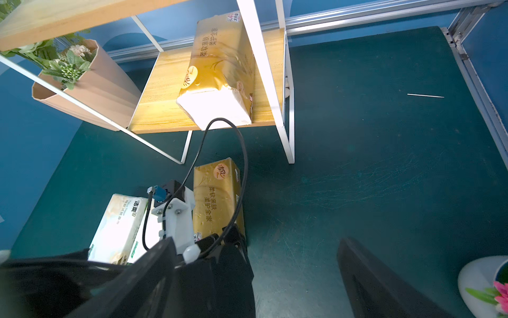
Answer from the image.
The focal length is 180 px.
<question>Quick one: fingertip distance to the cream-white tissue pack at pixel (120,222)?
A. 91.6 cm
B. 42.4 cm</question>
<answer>B</answer>
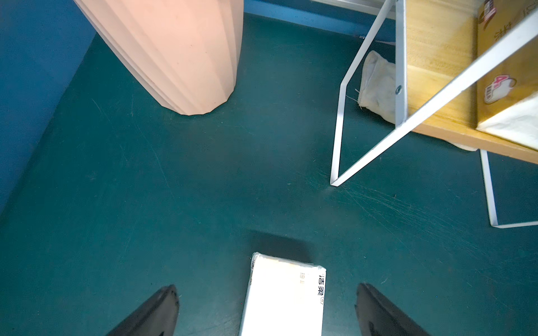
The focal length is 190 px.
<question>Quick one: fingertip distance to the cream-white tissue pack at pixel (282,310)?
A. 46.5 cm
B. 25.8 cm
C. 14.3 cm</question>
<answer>C</answer>
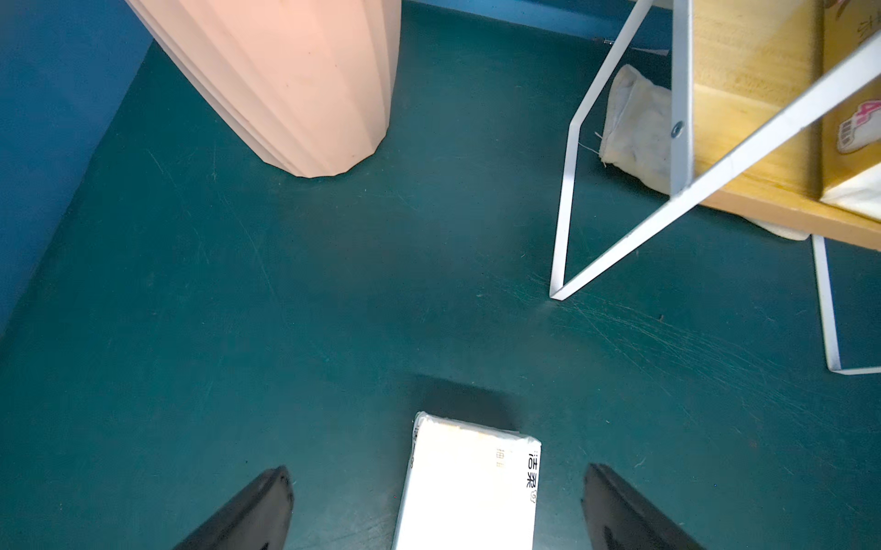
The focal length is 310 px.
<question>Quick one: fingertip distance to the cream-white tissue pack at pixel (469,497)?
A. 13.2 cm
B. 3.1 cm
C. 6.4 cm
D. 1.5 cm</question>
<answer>A</answer>
